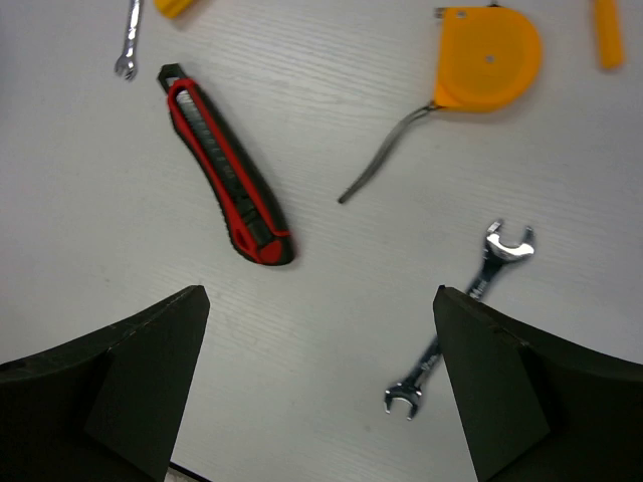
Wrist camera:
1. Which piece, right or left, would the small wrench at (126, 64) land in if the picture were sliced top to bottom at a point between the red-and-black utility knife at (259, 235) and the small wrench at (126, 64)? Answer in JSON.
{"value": "left"}
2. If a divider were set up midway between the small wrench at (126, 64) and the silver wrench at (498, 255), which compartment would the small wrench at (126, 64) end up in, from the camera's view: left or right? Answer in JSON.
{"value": "left"}
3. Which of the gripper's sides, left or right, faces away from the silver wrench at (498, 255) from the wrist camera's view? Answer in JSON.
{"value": "left"}
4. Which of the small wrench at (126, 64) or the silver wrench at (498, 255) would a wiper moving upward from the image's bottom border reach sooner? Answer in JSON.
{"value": "the silver wrench"}
